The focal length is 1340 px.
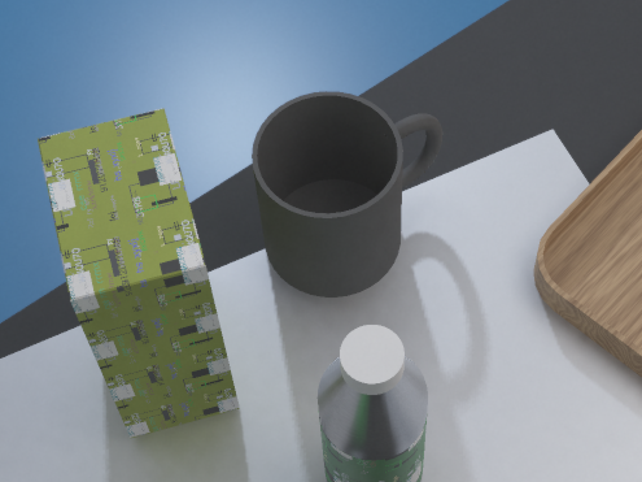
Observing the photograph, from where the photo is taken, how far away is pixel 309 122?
79.9cm

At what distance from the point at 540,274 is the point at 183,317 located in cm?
23.8

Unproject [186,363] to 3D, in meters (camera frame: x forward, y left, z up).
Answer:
(0.716, 0.071, -0.065)

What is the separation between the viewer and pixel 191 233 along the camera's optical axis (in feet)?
2.11

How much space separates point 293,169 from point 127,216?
0.661 feet

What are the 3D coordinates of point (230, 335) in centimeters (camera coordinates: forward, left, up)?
(81.0, 5.4, -5.7)

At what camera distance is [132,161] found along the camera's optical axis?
664mm

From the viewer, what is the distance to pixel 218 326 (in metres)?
0.69

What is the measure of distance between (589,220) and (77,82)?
1.09m

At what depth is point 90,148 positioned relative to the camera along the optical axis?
0.67 meters

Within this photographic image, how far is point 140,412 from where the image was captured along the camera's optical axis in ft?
2.47

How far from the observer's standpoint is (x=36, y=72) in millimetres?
1796

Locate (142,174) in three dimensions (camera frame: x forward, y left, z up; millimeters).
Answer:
(660, 87, 32)

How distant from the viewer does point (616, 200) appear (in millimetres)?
842

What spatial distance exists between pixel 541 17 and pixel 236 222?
0.26 m

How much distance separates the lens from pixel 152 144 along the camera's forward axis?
26.33 inches
